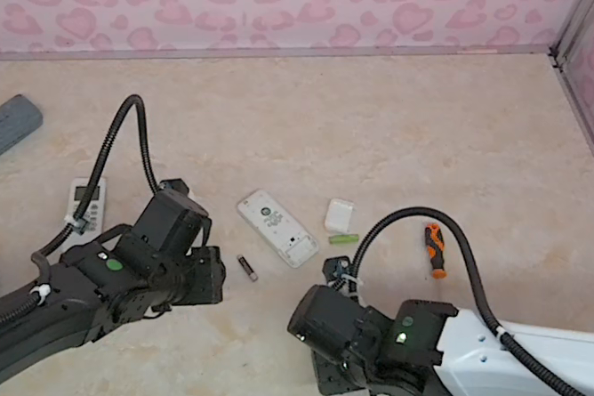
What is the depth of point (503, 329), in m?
0.539
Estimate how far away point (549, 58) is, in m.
1.246
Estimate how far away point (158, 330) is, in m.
0.899
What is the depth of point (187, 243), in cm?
68.4
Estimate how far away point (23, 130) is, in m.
1.086
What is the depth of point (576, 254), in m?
0.986
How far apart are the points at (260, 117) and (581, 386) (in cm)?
70.5
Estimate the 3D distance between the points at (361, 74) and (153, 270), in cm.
68.3
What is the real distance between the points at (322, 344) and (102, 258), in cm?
23.4
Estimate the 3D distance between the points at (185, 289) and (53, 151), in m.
0.432
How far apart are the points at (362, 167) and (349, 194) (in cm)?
6.2
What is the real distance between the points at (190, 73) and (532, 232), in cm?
61.3
